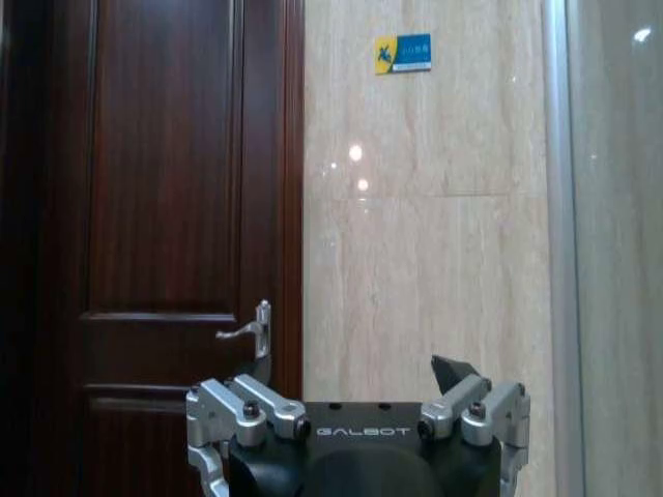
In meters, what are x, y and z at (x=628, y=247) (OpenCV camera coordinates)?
(0.547, -0.008, 0.619)

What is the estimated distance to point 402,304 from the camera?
0.706m

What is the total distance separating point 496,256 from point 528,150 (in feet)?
0.591

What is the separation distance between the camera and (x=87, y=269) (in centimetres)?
90.3

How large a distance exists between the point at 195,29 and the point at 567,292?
1.008 meters

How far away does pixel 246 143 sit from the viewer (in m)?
0.872

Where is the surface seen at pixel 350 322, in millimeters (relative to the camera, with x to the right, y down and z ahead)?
(36, 110, 716)

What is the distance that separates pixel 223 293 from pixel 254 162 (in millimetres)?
264

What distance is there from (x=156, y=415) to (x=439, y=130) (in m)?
0.856

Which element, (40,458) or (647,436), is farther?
(40,458)

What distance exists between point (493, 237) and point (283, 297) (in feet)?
1.472

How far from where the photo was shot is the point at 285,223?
730 mm

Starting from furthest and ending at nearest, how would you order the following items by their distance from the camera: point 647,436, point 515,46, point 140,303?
point 140,303 > point 515,46 > point 647,436

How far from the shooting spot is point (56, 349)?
89.5cm

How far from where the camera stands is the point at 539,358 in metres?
0.667

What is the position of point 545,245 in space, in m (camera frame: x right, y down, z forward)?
(0.431, -0.012, 0.680)

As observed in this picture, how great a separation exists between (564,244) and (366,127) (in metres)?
0.433

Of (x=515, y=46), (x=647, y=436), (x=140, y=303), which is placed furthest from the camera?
(x=140, y=303)

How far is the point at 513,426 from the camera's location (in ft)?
0.496

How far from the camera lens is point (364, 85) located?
75.0 centimetres

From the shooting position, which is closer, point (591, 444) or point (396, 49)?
point (591, 444)

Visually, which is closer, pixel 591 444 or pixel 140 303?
pixel 591 444

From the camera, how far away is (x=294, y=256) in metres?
0.718
